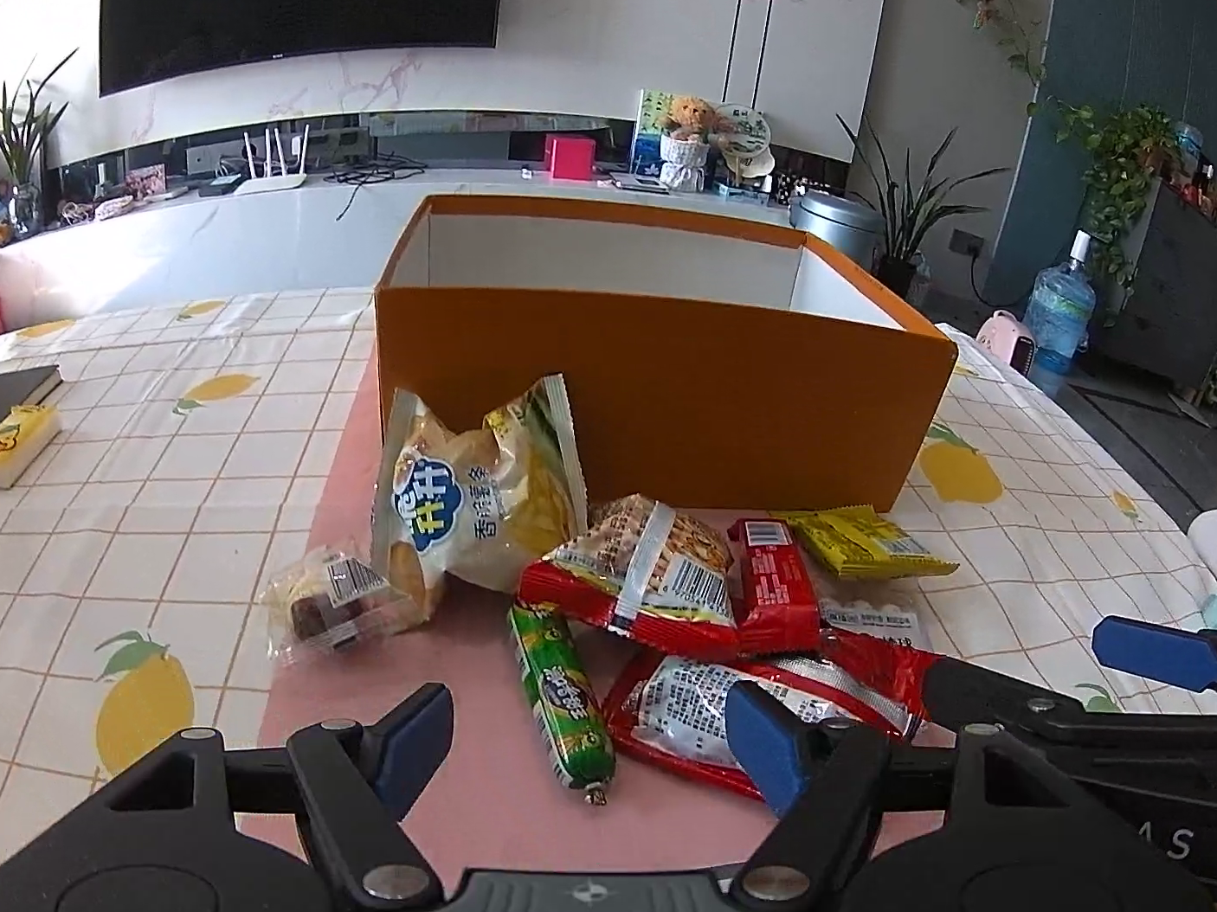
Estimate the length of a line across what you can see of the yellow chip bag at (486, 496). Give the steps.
True span ≈ 9.0 cm
Edge pixels: (375, 508), (584, 487)
Apparent span = √((584 − 375)² + (508 − 487)²) = 210 px
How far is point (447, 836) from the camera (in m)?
0.194
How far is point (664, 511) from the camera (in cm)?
25.2
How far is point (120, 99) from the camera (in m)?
1.207
